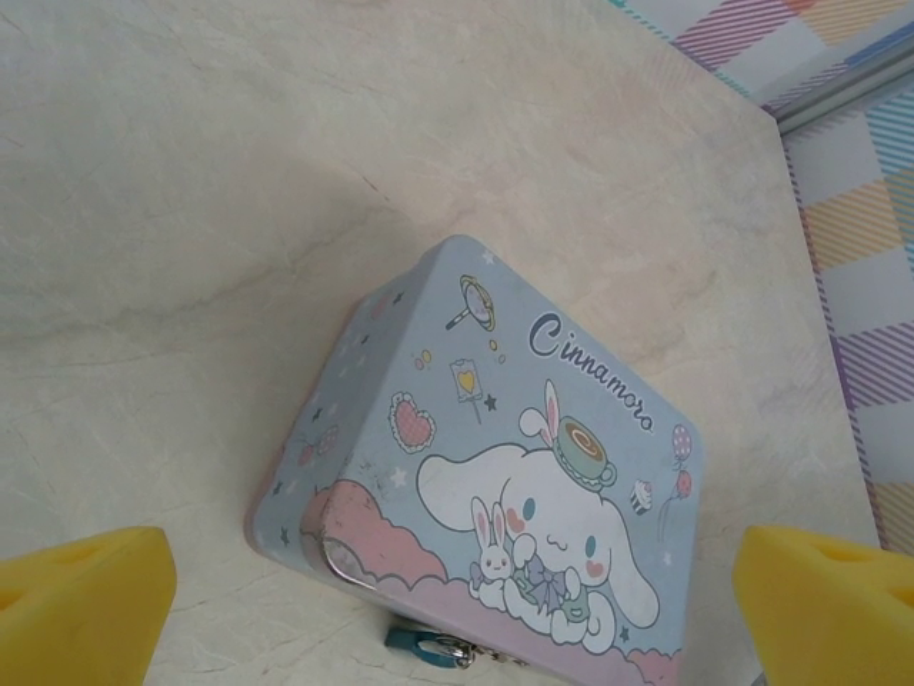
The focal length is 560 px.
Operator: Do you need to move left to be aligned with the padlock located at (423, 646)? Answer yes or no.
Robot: yes
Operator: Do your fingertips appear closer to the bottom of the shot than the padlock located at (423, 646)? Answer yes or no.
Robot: no
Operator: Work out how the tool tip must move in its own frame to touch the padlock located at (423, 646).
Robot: left: 1.0 cm; down: 12.3 cm; forward: 7.1 cm
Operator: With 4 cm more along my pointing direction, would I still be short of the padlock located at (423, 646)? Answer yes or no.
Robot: yes
